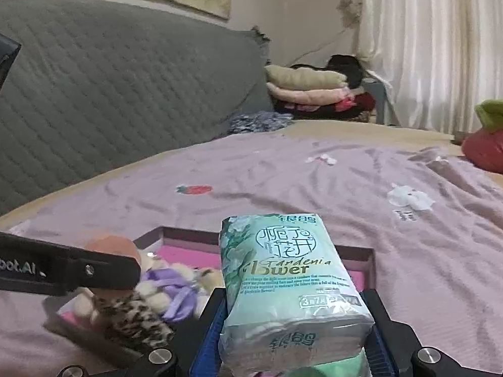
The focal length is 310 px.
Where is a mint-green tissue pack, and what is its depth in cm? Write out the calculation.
Pixel: (291, 293)
Endpoints: (226, 296), (356, 290)
Apparent size = √((356 − 226)² + (296 − 290)²) = 130 px
Physical size ≈ 4.5 cm
Depth = focal length × physical size / apparent size = 310 × 4.5 / 130 = 10.7 cm
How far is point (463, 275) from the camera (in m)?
0.34
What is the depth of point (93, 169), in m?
0.74
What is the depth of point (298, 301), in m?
0.10
